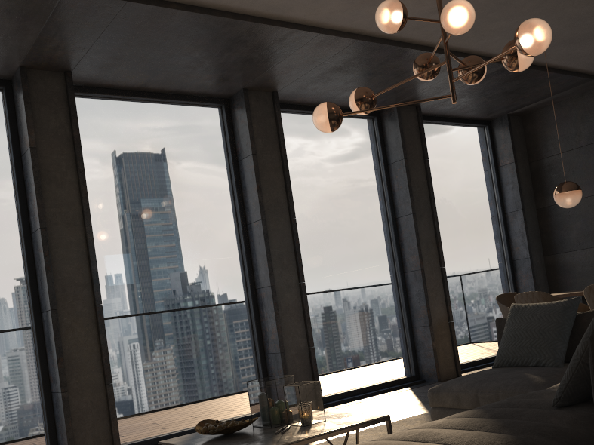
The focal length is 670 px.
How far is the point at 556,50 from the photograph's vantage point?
21.4ft

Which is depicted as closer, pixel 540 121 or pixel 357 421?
pixel 357 421

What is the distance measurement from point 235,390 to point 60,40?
3136 millimetres

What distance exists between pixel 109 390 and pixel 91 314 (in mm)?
580

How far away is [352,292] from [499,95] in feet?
9.17

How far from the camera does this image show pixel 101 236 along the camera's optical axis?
542cm

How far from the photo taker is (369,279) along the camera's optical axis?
6.99 meters

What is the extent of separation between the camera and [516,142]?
846 cm

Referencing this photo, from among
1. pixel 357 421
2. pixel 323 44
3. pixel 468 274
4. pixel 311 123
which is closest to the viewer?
pixel 357 421

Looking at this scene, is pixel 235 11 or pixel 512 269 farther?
pixel 512 269

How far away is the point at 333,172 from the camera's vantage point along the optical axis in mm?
6987

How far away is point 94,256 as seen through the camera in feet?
16.6

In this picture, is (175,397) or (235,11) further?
(175,397)

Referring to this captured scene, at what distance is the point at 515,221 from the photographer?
8.31 metres

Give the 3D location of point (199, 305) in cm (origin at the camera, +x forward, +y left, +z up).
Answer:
(580, 85, -73)

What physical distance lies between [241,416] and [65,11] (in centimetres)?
350

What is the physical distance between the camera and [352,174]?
23.4ft

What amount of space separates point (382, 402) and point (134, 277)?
251cm

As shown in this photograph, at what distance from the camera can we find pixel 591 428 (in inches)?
94.8

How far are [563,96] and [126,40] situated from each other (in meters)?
5.32

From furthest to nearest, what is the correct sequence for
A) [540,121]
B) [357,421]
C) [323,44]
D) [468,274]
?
1. [540,121]
2. [468,274]
3. [323,44]
4. [357,421]

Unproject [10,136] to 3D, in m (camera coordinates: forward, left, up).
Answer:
(5.14, 2.16, 0.64)

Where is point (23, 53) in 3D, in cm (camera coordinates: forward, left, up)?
(483, 192, 118)
